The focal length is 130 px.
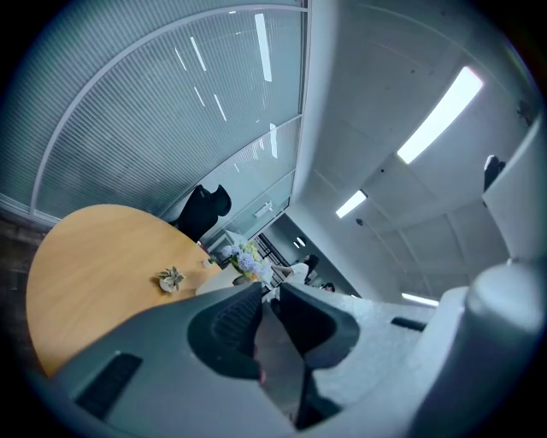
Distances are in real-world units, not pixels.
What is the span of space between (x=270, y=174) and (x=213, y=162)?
3.278ft

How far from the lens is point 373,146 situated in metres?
1.763

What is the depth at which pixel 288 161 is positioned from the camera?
1.964 m

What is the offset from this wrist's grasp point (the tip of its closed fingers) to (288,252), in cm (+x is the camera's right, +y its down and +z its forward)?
(57.9, 124.7, 466.8)

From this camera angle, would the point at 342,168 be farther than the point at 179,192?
Yes

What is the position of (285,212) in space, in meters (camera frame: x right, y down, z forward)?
(0.426, -0.202, 4.229)

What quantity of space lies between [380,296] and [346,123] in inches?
203.83

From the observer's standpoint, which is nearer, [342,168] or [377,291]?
[342,168]

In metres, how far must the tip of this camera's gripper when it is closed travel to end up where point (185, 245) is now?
0.821

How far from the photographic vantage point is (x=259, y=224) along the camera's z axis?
3.456 m

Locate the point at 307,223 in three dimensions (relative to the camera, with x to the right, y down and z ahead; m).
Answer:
(1.113, 0.164, 4.095)

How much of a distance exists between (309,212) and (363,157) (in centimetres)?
235.3

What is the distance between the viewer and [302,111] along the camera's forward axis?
1.224 metres

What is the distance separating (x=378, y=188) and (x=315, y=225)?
2.140 m

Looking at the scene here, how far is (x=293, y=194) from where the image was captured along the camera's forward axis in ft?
11.359

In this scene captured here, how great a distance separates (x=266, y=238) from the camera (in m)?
4.947

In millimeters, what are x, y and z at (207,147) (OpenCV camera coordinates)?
(-539, -585, 911)

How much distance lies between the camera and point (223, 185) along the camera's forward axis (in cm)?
138.5

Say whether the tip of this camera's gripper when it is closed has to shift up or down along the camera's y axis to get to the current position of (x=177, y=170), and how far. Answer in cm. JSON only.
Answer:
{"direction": "up", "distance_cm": 44.3}

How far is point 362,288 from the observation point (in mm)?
3408

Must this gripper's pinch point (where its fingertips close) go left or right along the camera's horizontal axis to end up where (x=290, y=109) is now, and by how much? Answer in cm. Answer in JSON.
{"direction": "right", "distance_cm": 17.4}

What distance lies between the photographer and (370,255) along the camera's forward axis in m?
3.537

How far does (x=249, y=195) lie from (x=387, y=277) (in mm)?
5070

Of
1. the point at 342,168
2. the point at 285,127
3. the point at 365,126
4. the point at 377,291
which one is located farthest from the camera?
the point at 377,291

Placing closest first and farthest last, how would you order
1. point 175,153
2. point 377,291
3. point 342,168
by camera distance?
point 175,153 < point 342,168 < point 377,291

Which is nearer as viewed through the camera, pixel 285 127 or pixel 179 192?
pixel 179 192

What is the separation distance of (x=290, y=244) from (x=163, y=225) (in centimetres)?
451.4
